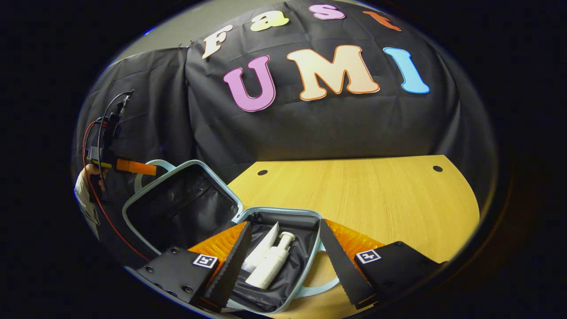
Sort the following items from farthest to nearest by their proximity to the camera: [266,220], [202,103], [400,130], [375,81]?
[202,103] → [400,130] → [375,81] → [266,220]

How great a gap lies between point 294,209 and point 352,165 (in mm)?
427

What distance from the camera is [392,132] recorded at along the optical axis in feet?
1.745

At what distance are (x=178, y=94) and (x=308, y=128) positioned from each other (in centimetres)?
87.5

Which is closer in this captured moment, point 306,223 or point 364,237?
point 364,237

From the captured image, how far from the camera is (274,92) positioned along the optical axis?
61.1 centimetres

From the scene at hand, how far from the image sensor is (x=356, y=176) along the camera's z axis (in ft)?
1.767

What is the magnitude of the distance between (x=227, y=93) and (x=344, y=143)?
2.324 ft

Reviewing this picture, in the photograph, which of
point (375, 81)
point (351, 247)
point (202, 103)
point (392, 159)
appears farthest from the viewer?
point (202, 103)

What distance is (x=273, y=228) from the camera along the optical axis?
334 mm

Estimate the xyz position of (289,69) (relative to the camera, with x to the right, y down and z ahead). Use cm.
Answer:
(2.6, -50.4, 53.4)

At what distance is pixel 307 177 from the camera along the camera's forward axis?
617mm

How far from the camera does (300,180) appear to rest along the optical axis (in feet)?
1.995

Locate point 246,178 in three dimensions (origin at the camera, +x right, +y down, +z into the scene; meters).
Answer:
(-0.195, 0.093, 0.716)

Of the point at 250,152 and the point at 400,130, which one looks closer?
the point at 400,130

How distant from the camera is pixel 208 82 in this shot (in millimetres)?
655

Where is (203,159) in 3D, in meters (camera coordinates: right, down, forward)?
(-0.578, -0.031, 0.914)

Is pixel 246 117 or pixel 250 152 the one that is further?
pixel 250 152

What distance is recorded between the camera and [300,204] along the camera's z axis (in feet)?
1.536

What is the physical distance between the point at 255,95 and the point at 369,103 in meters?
0.564

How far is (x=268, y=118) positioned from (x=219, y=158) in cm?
48.7

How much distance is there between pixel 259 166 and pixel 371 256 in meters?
0.777

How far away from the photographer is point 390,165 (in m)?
0.534
